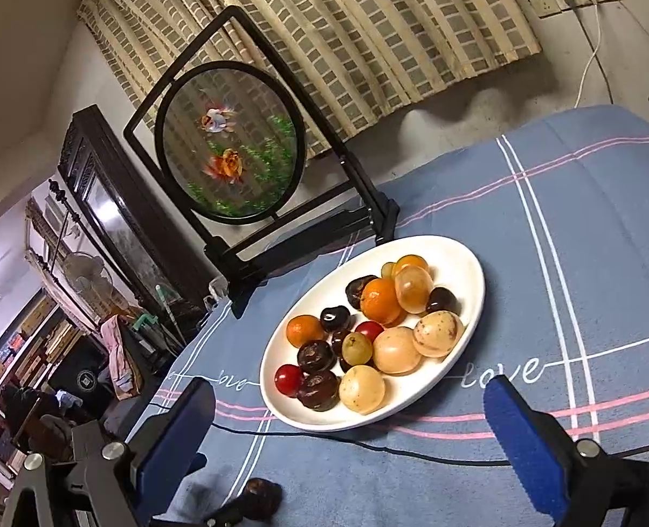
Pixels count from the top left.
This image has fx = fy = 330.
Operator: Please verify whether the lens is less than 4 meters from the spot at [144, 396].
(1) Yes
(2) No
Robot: 1
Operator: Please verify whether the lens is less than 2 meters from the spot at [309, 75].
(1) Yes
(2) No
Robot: 1
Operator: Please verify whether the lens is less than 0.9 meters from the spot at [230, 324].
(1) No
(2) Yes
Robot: 2
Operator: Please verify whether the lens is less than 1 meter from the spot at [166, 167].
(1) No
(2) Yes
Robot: 2
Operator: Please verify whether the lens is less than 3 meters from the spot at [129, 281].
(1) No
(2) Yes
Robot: 2
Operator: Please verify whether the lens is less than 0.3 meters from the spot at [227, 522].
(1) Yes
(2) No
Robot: 1
